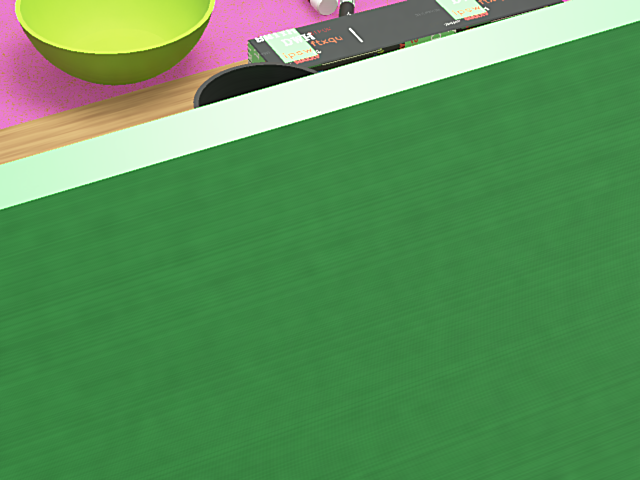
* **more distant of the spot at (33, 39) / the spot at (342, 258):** The spot at (33, 39).
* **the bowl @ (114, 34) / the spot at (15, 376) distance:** 92.2 cm.
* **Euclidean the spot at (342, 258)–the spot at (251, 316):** 3.3 cm.
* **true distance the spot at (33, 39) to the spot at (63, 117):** 5.3 cm.
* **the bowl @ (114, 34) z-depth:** 156.6 cm.
